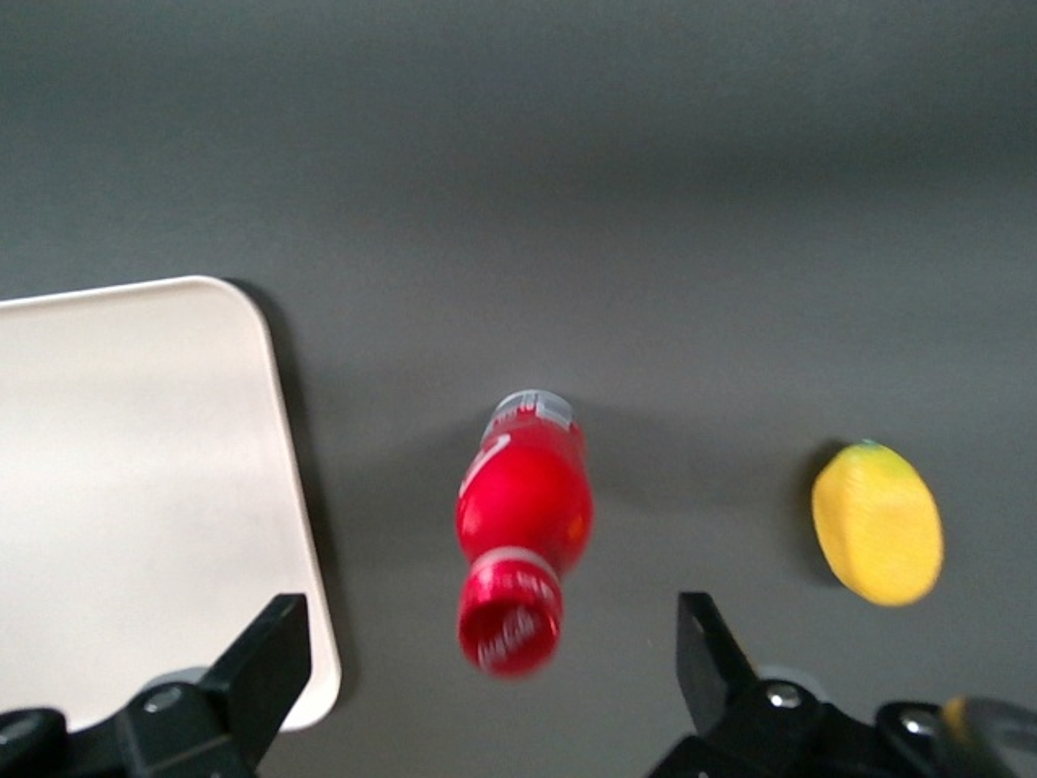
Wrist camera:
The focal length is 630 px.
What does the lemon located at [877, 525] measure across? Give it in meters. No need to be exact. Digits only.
0.06
